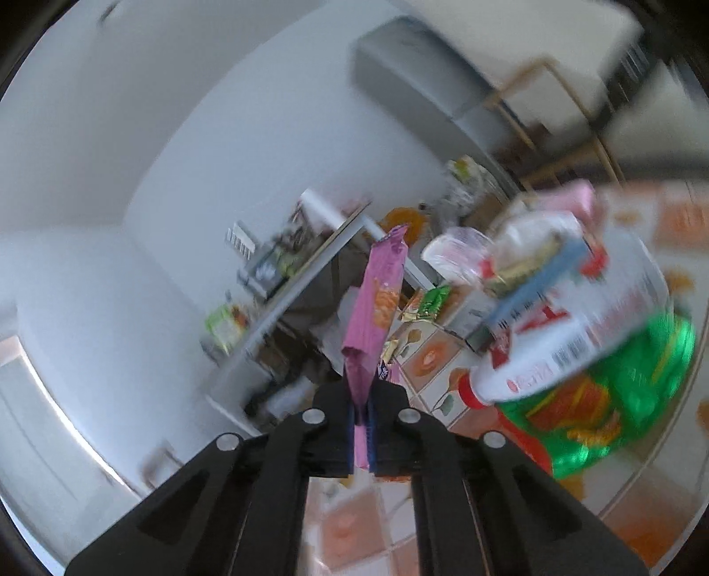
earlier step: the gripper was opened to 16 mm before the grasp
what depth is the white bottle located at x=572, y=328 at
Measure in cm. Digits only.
12.4
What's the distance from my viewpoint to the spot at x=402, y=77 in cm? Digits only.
135.1
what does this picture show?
a robot-style gripper holding a pink wrapper in a cluttered room, next to a pile of packets and a bottle.
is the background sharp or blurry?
it's pretty blurry and hazy.
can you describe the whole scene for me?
a dark gripper is holding a pink wrapper over a surface with a patterned, tile-like covering. to the right there's a pile with a white bottle with a red cap, a shiny green packet and some clear plastic. behind it are a cluttered shelf or table, white walls and a chair, all tilted in the view.
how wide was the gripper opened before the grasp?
it was opened to 16 mm.
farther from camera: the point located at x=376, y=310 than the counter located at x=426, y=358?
no
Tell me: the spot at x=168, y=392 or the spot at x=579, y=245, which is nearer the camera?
spot at x=579, y=245
